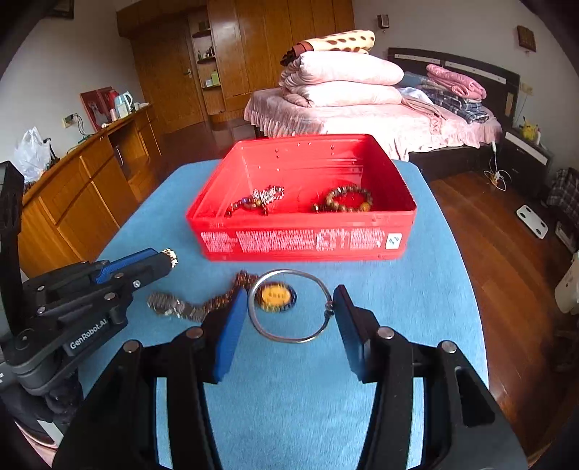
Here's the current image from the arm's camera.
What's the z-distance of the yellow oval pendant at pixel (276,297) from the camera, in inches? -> Estimated at 8.4 inches.
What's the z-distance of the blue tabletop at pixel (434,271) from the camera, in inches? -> Estimated at 8.5 inches.
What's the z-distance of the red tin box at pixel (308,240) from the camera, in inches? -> Estimated at 9.0 inches.
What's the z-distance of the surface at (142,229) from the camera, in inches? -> Estimated at 13.4 inches.
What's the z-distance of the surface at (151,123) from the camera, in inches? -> Estimated at 69.0 inches.
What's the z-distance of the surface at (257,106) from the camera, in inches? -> Estimated at 67.2 inches.
